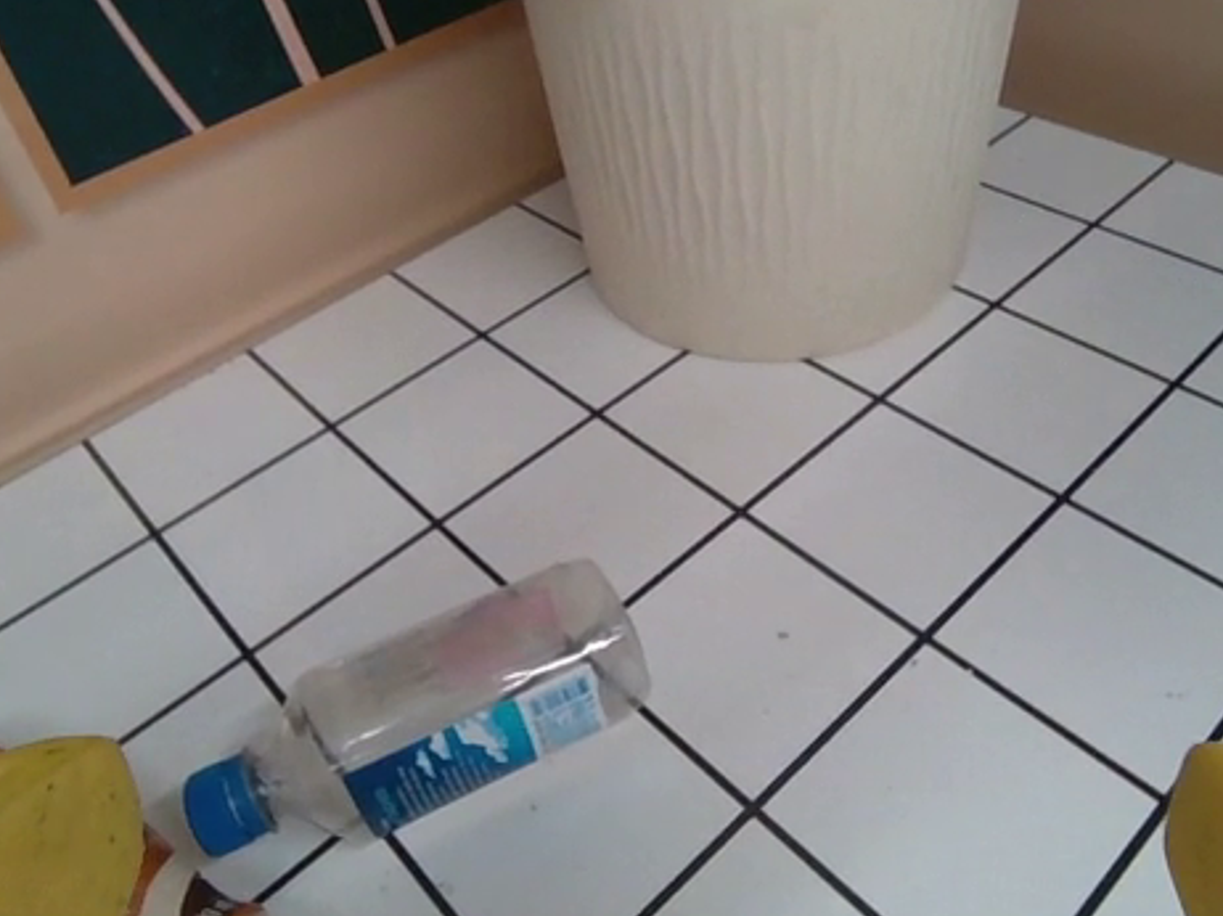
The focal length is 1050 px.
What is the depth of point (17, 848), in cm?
7.8
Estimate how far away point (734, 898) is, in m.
0.35
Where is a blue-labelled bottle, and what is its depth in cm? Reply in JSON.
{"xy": [395, 729], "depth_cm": 35.6}
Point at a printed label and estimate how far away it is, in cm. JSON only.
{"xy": [496, 742], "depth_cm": 35.9}
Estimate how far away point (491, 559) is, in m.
0.47
